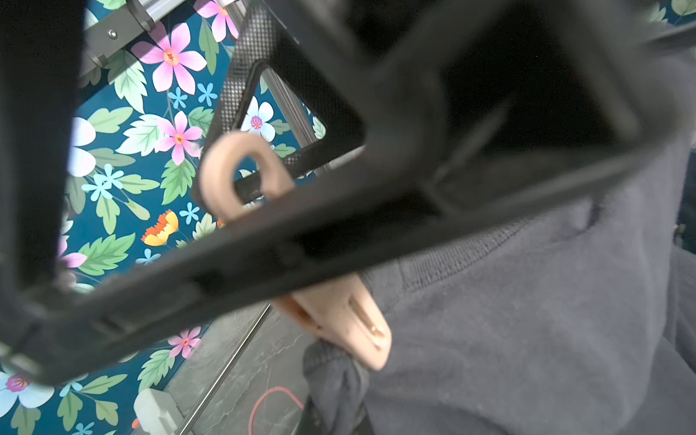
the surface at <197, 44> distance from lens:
47 cm
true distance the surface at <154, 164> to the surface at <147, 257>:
14 cm
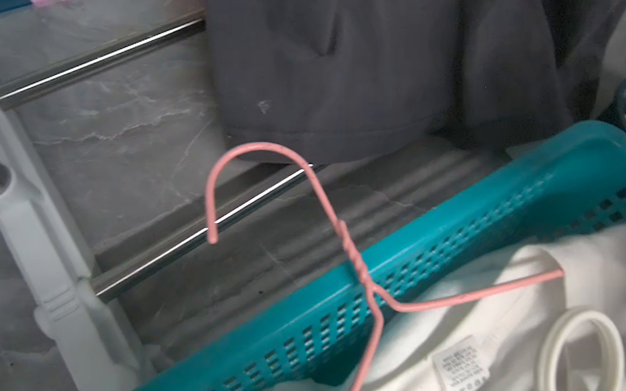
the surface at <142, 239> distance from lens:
29 cm
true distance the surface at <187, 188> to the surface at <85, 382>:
14 cm
